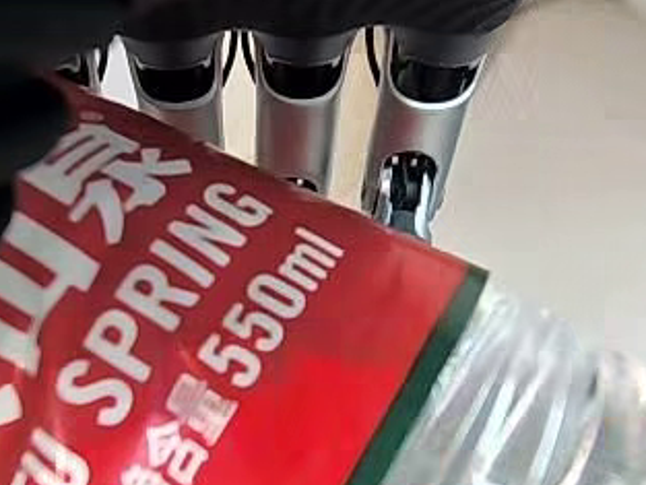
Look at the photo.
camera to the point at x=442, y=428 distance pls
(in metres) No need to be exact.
0.08 metres

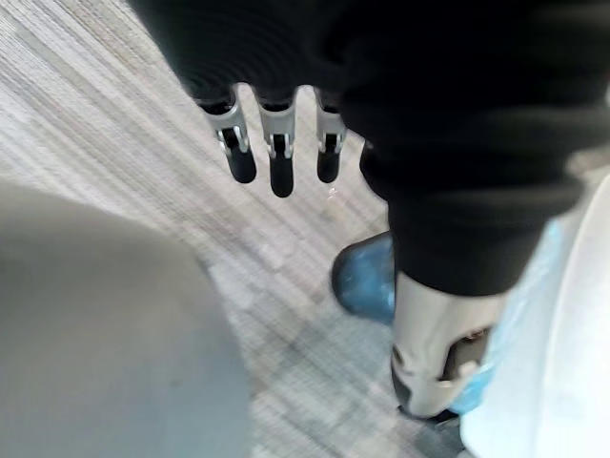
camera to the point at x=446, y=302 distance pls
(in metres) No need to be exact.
0.08 metres

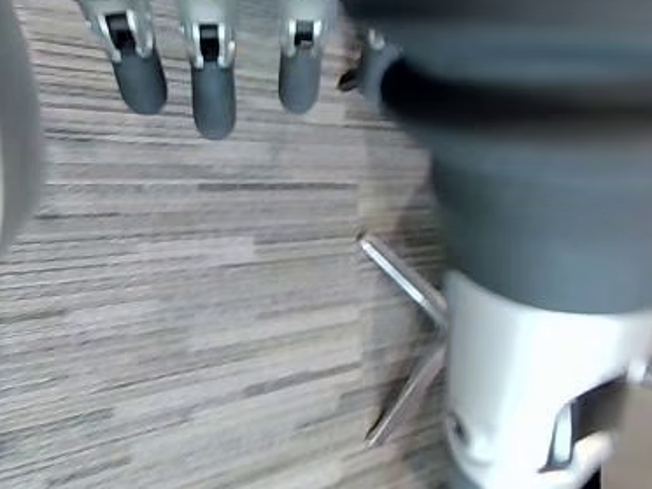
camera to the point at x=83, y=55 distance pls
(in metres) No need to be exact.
0.56 metres

